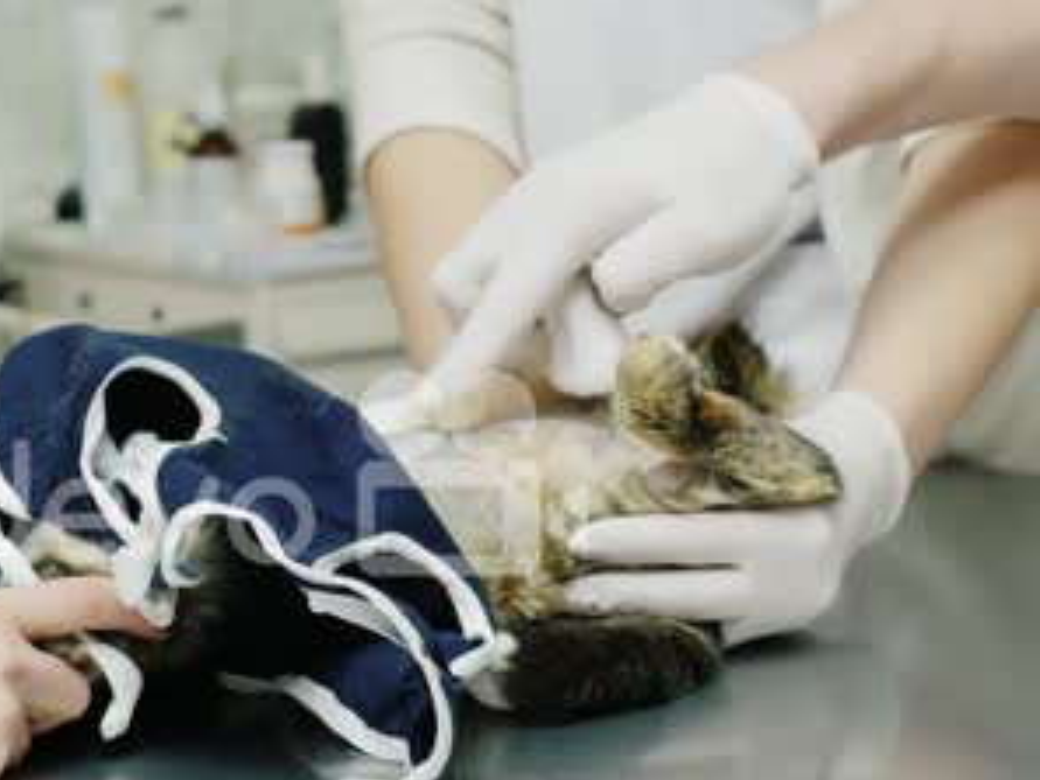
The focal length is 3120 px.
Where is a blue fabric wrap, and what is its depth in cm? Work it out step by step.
Pixel: (232, 477)
Opposite edges: (1, 372), (470, 645)
Size in pixels = √((470 - 1)² + (645 - 372)²) = 543 px
Physical size ≈ 23.2 cm
Distance from the camera = focal length · physical size / size in pixels = 3120 · 23.2 / 543 = 133.3 cm
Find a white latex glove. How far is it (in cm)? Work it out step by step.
Pixel: (628, 218)
Opposite edges: (428, 376), (803, 120)
Size in pixels = √((803 - 428)² + (376 - 120)²) = 454 px
Physical size ≈ 21.7 cm
Distance from the camera = focal length · physical size / size in pixels = 3120 · 21.7 / 454 = 149.1 cm
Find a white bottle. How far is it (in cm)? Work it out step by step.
Pixel: (292, 187)
Opposite edges: (281, 141), (302, 236)
Size in pixels = √((302 - 281)² + (236 - 141)²) = 97 px
Physical size ≈ 8.0 cm
Distance from the camera = focal length · physical size / size in pixels = 3120 · 8.0 / 97 = 257.3 cm
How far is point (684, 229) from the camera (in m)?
1.473
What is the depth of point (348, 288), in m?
2.496
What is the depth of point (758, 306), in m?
1.694
